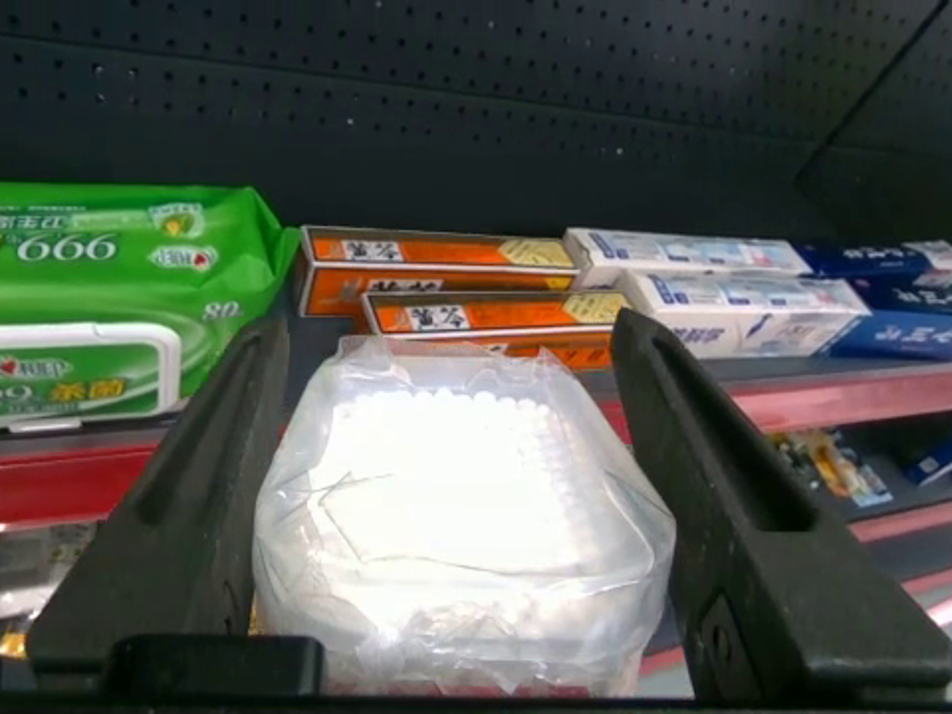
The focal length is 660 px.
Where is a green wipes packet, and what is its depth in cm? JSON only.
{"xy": [2, 298], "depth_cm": 24.1}
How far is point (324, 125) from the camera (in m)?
0.552
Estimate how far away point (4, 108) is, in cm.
47.0
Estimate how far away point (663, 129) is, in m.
0.660
